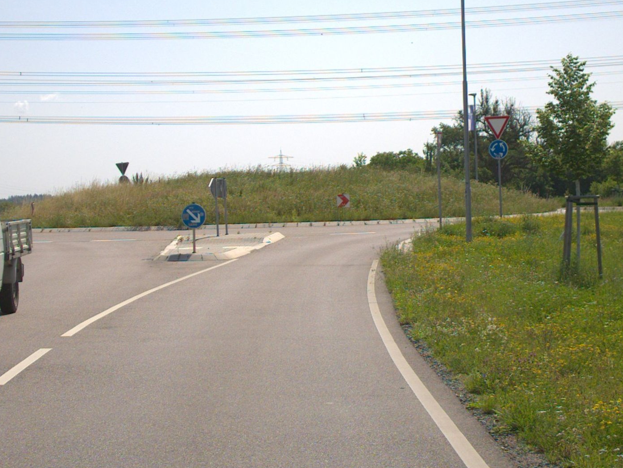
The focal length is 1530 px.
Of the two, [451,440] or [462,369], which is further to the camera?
[462,369]

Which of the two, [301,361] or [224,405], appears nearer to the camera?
[224,405]

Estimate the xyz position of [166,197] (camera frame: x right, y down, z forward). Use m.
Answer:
(-5.78, -1.44, 60.52)

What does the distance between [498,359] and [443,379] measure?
691 millimetres

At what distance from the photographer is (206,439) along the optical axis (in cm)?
967

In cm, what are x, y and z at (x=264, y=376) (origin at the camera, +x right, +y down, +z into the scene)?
(-40, 121, 1304)

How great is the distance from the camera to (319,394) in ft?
38.7

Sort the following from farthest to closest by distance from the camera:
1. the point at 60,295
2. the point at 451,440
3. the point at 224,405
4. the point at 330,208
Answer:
1. the point at 330,208
2. the point at 60,295
3. the point at 224,405
4. the point at 451,440

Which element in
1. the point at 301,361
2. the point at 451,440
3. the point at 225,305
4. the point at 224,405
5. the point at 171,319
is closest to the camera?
the point at 451,440

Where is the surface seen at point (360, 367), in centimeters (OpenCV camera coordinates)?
(44, 120, 1387)

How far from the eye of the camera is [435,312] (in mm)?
18878

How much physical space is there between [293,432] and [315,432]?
14 cm

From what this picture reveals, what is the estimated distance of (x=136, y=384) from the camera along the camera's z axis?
492 inches

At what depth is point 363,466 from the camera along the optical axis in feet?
28.6

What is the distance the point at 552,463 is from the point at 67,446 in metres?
2.96

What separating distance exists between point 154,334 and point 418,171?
51.3 m

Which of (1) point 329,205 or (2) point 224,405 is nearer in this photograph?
(2) point 224,405

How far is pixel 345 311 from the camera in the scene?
2043cm

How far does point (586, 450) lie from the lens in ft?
29.4

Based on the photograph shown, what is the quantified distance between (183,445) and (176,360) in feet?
16.2

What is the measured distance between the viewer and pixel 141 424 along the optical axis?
1032cm

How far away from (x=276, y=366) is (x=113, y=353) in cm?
196

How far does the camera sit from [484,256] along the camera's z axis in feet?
107
